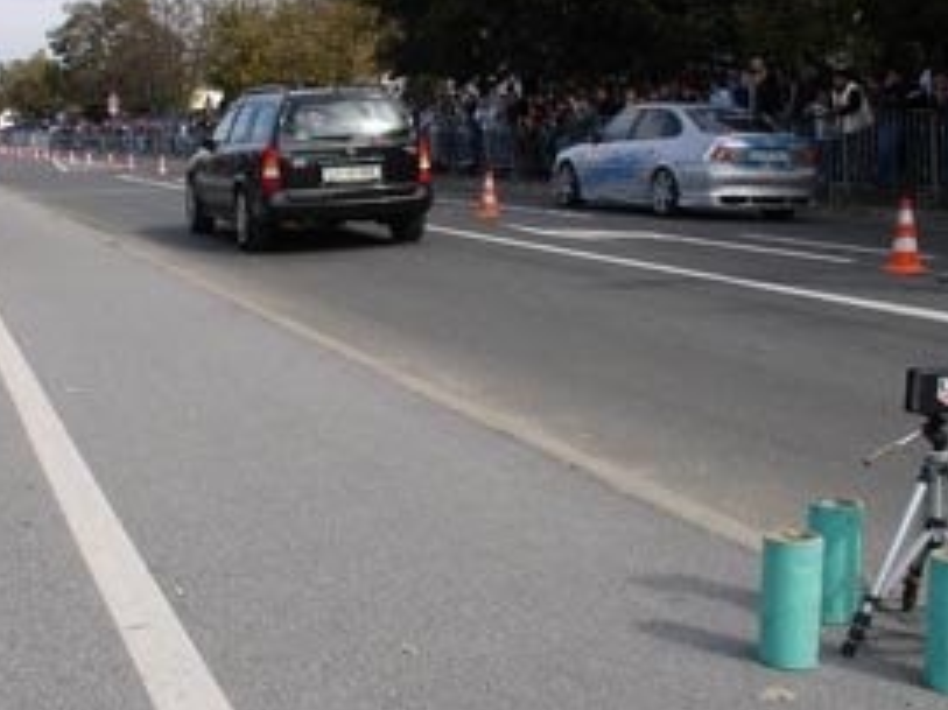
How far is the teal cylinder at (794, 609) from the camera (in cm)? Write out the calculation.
Opposite edges: (795, 532), (788, 671)
Real span ≈ 36.3 cm
Span in pixels = sqrt((795 - 788)^2 + (671 - 532)^2) = 139 px
Focal length ≈ 1890 px
Distance = focal length * real span / span in pixels = 1890 * 36.3 / 139 = 493.6 cm
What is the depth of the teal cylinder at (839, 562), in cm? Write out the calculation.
Opposite edges: (835, 498), (835, 627)
Real span ≈ 36.5 cm
Span in pixels = 627 - 498 = 129 px
Distance = focal length * real span / span in pixels = 1890 * 36.5 / 129 = 534.8 cm
